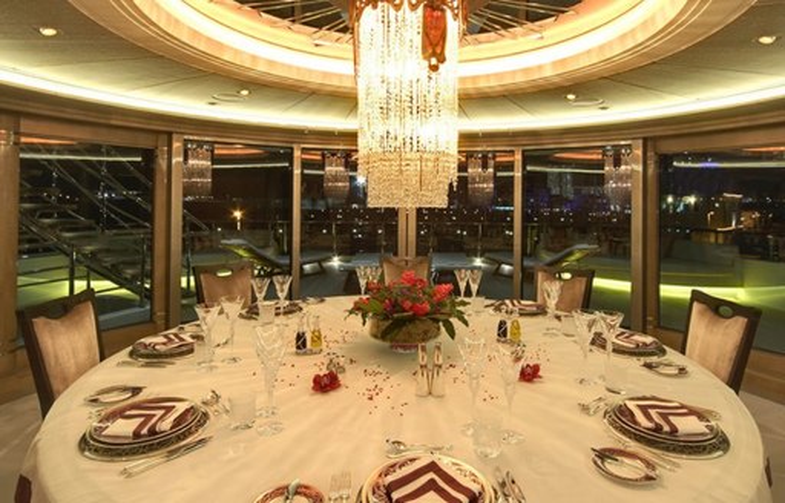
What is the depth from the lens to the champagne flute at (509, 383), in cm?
129.6
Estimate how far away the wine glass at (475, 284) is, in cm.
285.0
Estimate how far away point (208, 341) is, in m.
1.851
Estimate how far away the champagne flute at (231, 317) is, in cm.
200.6
